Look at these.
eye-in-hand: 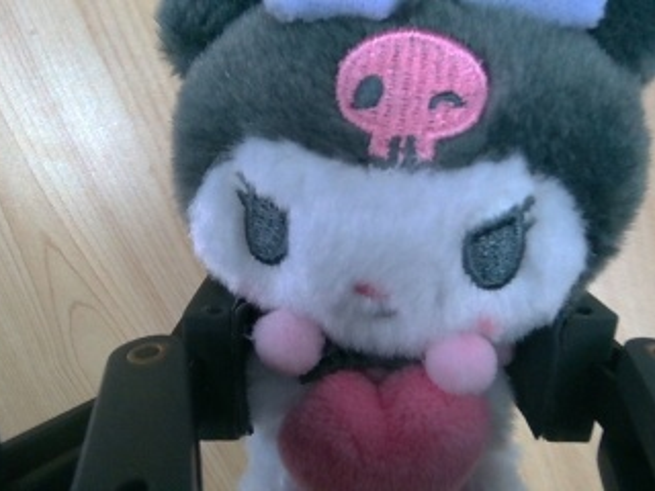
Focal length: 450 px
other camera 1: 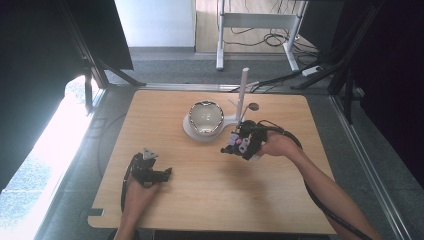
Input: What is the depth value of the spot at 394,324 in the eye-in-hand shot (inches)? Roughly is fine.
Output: 3
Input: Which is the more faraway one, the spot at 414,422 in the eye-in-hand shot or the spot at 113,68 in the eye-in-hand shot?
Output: spot at 113,68 in the eye-in-hand shot
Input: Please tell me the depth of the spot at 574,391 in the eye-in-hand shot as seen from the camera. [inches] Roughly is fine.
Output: 3
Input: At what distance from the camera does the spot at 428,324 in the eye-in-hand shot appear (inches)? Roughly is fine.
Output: 3
